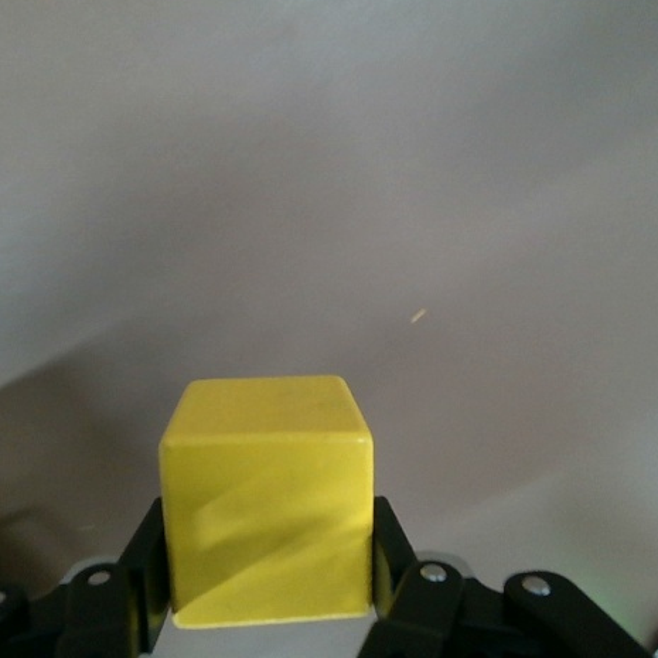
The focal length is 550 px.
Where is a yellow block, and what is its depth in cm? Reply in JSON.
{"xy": [266, 498], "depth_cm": 12.1}
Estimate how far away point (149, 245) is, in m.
0.36
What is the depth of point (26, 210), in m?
0.34
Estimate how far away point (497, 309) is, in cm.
39.8
